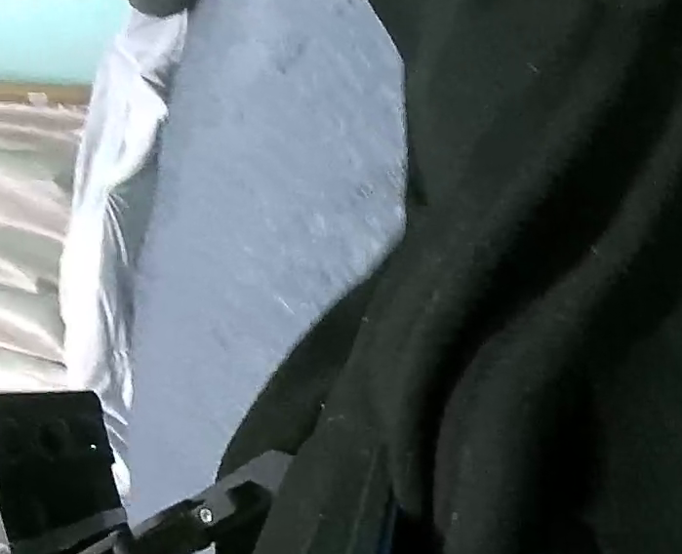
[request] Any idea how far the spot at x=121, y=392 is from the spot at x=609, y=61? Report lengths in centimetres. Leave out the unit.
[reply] 112.3
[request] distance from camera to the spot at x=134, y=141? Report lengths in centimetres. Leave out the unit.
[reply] 129.3
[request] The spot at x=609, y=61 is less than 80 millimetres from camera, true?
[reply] no
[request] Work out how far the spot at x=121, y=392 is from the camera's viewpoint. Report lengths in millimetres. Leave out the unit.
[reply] 1116
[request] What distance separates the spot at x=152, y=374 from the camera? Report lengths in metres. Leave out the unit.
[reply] 0.921
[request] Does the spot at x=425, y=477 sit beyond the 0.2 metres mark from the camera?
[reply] no
